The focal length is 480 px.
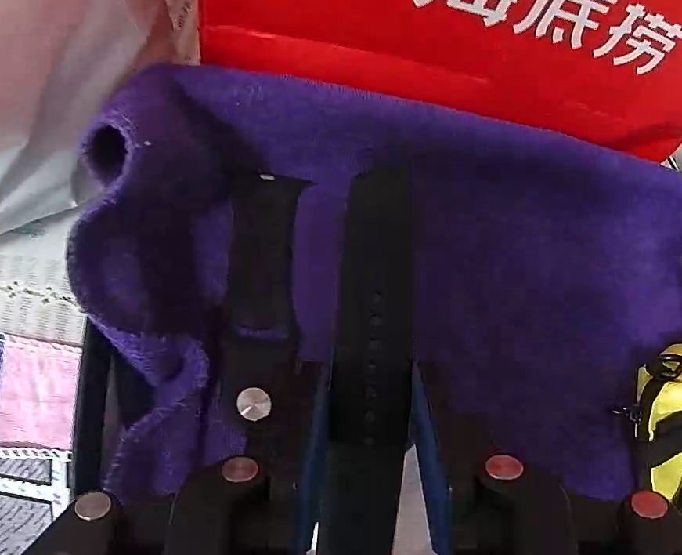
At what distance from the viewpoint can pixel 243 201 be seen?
171mm

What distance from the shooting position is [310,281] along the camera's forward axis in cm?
16.9

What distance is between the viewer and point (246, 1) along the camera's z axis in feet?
0.430

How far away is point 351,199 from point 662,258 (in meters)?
0.170

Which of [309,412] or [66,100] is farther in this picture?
[66,100]

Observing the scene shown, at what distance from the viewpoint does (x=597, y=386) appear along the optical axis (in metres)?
0.176

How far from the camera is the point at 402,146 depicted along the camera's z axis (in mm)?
174

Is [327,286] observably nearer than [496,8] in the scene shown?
No

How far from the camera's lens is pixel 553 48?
13.9cm

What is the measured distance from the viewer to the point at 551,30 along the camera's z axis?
0.131 m

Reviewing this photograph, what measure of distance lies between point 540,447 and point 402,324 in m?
0.087

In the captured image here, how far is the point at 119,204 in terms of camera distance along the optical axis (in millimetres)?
111

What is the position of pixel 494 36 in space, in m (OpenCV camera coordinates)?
(0.049, -0.078, 0.137)

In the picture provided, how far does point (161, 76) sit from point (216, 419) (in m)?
0.109

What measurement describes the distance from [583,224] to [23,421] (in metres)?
0.238

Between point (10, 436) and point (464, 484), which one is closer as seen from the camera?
point (464, 484)

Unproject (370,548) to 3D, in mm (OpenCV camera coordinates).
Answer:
(6, 66, 104)

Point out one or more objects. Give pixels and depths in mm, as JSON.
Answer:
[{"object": "purple towel", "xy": [533, 259], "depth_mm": 189}, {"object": "black watch strap", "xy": [377, 306], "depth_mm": 126}]
